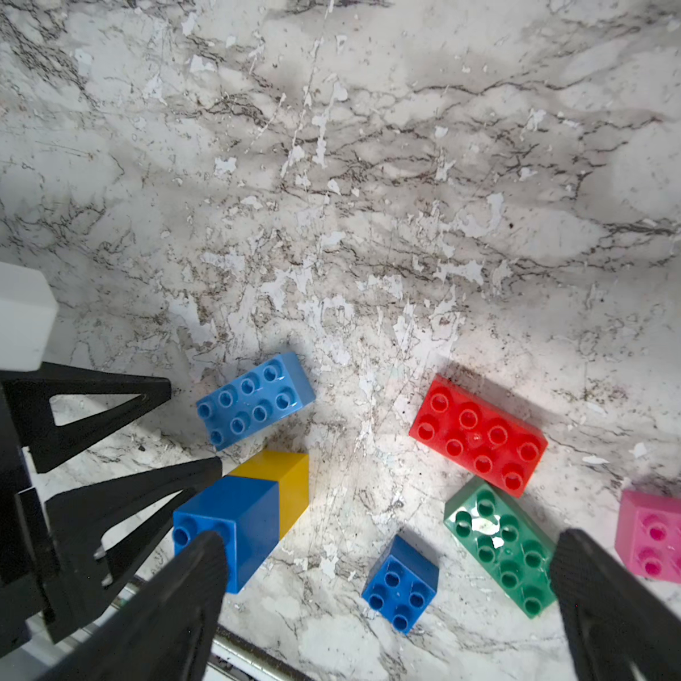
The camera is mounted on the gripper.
Projected onto the approach axis, the distance from the fingertips to the blue block seen at <269, 393> comes to 12.0 cm.
The lego seen at <462, 427> is located 10.6 cm from the end effector's fingertips.
For the TCP to aim directly at the blue brick seen at <402, 587>, the required in-plane correction is 1.1 cm right and 12.1 cm down.
The gap from the gripper tips to the yellow brick seen at <281, 466> is around 13.7 cm.
Only counting the approach direction, the blue brick seen at <402, 587> is forward of the fingertip plane by 6.9 cm.
